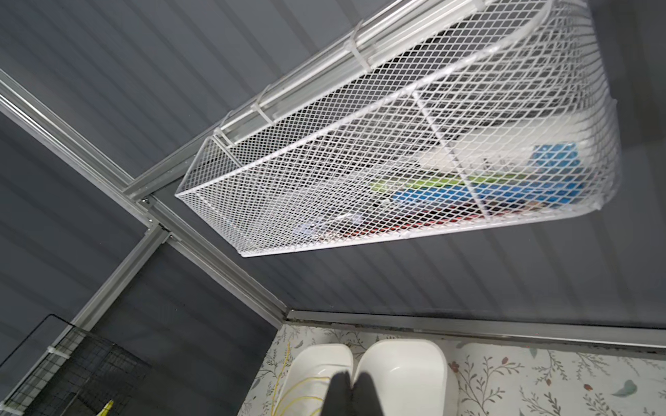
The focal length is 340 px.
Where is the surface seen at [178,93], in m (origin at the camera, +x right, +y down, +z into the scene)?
(-0.206, -0.145, 0.473)

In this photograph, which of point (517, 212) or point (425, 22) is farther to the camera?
point (425, 22)

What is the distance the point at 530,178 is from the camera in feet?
0.651

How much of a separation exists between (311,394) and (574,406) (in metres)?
0.450

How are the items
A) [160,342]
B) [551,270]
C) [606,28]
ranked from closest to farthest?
[606,28]
[551,270]
[160,342]

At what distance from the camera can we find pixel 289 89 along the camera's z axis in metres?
0.343

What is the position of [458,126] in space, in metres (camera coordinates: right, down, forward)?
(0.065, -0.040, 0.174)

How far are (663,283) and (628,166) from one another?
17.6 centimetres

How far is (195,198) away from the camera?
36.6 cm

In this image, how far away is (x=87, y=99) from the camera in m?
0.588

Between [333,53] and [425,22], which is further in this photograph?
[333,53]

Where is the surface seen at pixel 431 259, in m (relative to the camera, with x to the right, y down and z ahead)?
(0.149, 0.073, 0.514)

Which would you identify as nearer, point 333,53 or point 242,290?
point 333,53

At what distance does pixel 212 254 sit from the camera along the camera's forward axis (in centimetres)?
85.6

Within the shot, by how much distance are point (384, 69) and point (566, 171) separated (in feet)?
0.526

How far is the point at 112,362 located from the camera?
2.305 feet

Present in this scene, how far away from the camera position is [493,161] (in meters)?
0.213

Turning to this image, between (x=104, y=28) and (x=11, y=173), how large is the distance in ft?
1.287

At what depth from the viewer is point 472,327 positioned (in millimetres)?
572

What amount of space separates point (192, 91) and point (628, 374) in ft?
2.065

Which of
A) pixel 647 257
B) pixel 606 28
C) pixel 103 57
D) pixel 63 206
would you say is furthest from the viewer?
pixel 63 206

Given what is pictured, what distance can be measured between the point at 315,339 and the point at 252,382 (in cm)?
24.1

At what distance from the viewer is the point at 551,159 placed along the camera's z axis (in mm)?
187
